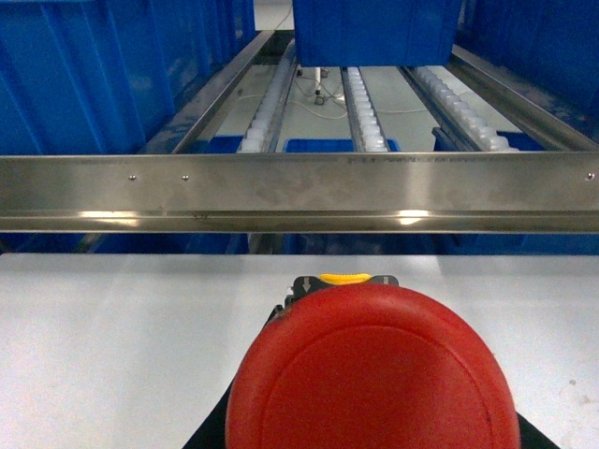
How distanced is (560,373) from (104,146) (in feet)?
1.738

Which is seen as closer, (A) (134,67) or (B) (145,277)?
(A) (134,67)

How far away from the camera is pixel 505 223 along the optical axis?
418mm

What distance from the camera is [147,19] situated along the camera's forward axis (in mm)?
414

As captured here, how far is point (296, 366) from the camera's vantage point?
0.223 feet

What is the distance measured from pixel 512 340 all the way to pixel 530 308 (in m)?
0.055

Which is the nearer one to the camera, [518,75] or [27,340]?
[27,340]

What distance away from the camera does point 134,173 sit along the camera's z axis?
390mm

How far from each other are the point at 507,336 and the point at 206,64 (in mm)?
606

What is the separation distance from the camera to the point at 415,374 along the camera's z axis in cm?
6.4

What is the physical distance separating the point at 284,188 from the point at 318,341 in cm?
33.5

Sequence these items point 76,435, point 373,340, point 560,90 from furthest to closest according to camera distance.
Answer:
point 560,90
point 76,435
point 373,340

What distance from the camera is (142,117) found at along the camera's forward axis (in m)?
0.412

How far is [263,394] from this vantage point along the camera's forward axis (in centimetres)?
6.8

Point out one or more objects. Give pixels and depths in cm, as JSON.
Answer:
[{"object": "red button", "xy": [372, 374], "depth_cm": 6.5}, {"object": "matte grey desk", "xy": [121, 337], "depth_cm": 43.4}]

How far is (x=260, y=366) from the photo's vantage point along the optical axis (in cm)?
7.0

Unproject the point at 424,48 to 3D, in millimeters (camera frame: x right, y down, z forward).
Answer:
(236, -379, 774)

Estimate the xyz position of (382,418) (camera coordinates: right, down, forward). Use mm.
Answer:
(12, 32, 63)
